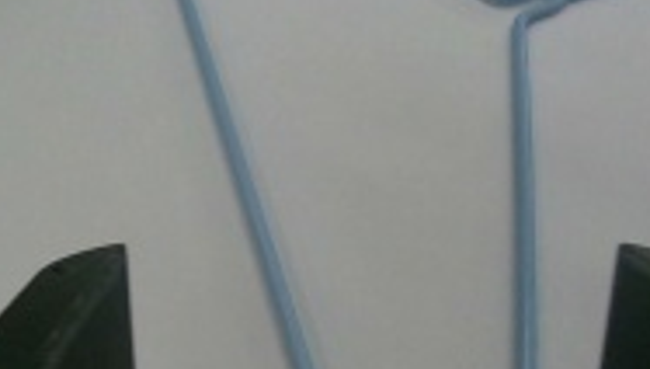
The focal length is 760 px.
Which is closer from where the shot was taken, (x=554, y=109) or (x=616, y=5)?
(x=554, y=109)

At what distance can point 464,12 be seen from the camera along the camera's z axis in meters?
0.26

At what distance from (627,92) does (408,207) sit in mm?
77

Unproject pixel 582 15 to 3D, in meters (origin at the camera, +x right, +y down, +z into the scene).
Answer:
(0.083, -0.054, 0.253)

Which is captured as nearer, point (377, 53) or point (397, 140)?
point (397, 140)

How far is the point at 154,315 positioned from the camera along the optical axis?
0.653 ft

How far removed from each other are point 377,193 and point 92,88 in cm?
10.4

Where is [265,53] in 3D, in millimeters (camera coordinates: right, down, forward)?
(-20, -43, 256)

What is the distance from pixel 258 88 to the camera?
9.68 inches

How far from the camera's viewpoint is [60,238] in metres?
0.22

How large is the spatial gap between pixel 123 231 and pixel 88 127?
0.145 ft

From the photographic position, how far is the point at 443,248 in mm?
204

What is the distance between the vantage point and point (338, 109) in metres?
0.24

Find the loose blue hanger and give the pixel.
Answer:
[293, 318]

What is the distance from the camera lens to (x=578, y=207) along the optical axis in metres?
0.21

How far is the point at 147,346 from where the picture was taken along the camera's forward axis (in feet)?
0.63

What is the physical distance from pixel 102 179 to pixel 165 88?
0.128 ft

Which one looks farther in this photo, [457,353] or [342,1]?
[342,1]
